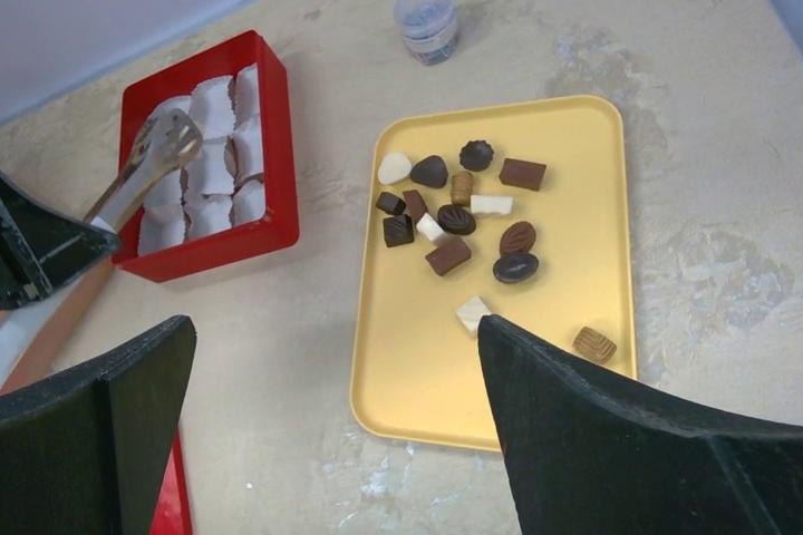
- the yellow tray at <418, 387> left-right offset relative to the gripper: Right 2.7 in
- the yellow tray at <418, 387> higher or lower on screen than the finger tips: Lower
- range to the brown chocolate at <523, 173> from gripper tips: 13.0 in
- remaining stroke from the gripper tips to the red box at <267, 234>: 9.8 in
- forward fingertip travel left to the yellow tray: 4.1 in
